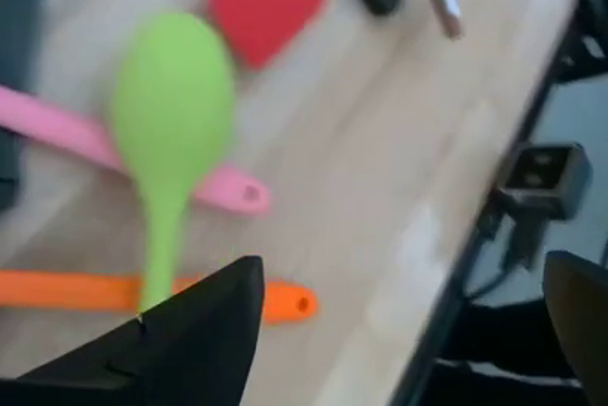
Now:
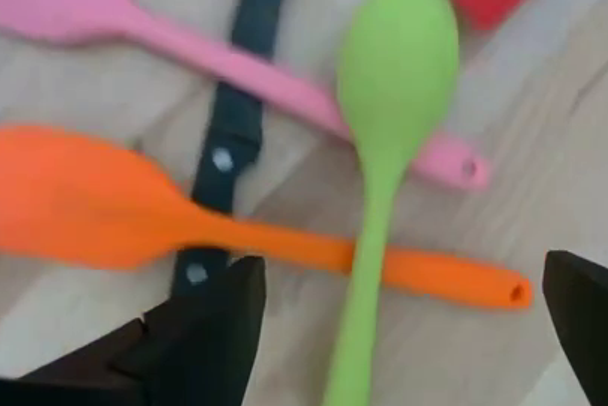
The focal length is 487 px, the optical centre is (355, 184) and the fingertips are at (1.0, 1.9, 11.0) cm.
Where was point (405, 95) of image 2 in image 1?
[181, 129]
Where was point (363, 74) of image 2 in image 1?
[139, 111]
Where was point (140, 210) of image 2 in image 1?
out of view
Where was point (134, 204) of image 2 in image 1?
out of view
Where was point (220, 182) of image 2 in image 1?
out of view
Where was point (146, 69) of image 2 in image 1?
out of view
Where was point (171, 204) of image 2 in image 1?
out of view
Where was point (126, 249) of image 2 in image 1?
out of view
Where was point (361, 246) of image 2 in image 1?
[147, 282]
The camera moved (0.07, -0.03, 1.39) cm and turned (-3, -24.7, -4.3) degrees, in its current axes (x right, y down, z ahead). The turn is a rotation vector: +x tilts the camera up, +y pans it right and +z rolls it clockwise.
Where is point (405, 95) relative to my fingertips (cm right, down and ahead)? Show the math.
Match in image 1: (181, 129)
Lens distortion: small
With the camera's turn undone = (181, 129) rotated by (3, 24.7, 4.3) degrees = (403, 102)
Shift in y = 102 − 95 = 7 px, too small to triangulate
Estimated depth ≈ 15.7 cm
Right of the camera = (x − centre x) × depth / focal length = (405 − 355) × 15.7 / 487 = 1.6 cm
Down from the camera = (y − centre y) × depth / focal length = (95 − 184) × 15.7 / 487 = -2.9 cm
From the fingertips = (right, down, depth) − fingertips = (1.6, -2.9, 15.7) − (1.0, 1.9, 11.0) = (0.6, -4.8, 4.7) cm
Between the fingers? no
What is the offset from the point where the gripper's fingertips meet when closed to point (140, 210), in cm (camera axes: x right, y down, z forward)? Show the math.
Match in image 1: out of view, so can't triangulate
Estimated depth ≈ 14.8 cm
Right of the camera = (x − centre x) × depth / focal length = (140 − 355) × 14.8 / 487 = -6.5 cm
Down from the camera = (y − centre y) × depth / focal length = (210 − 184) × 14.8 / 487 = 0.8 cm
From the fingertips = (right, down, depth) − fingertips = (-6.5, 0.8, 14.8) − (1.0, 1.9, 11.0) = (-7.5, -1.1, 3.8) cm
Between the fingers? no
